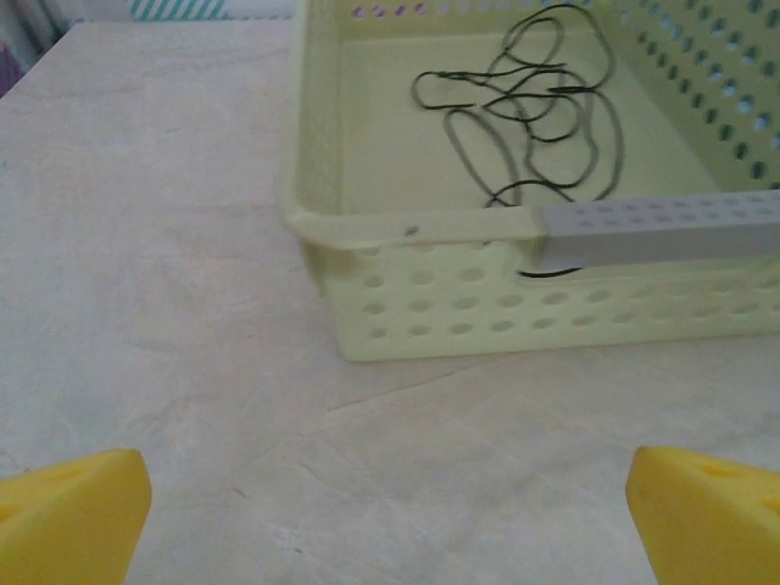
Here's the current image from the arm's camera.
Q1. what in-plane offset gets the end effector aligned with the pale yellow basket at (414, 230) in the wrist cam view
I need it in inches.
A1. right: 0.3; up: 1.4

Q2. Tell me whether the jaws would still fall short of the pale yellow basket at (414, 230) once pushed 0.7 inches along their axis. (Y/N)
A2. Y

